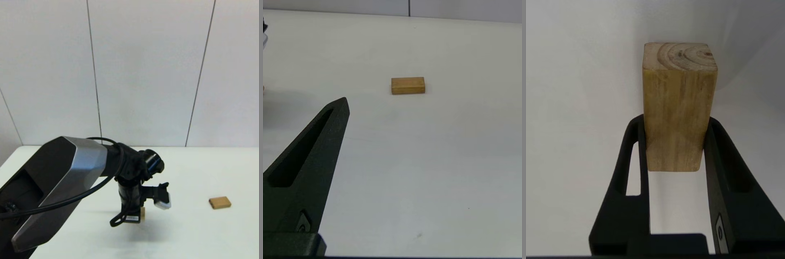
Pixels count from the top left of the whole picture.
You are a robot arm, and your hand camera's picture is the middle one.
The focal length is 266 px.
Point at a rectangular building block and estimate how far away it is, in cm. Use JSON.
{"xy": [408, 85], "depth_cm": 45.0}
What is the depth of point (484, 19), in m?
0.658
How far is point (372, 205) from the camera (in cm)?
30.9
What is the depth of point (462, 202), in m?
0.313
